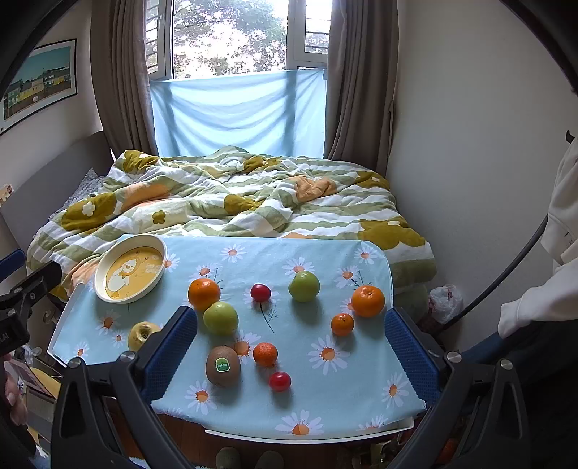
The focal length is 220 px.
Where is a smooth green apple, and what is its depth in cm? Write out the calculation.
Position in the image: (220, 319)
Endpoints: (208, 307), (233, 332)
Apparent size = sqrt((233 - 208)**2 + (332 - 307)**2) = 35 px
True size ~ 5.3 cm
Distance from the camera = focal length * true size / apparent size = 220 * 5.3 / 35 = 33.3 cm
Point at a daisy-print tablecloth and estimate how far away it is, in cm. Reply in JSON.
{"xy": [325, 267], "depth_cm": 44.7}
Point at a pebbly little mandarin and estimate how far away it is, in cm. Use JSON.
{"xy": [266, 354], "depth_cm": 28.4}
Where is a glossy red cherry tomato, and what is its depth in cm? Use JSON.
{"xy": [280, 381], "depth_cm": 25.7}
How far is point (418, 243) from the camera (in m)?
0.60
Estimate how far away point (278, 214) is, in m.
0.82
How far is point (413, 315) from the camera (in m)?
0.68
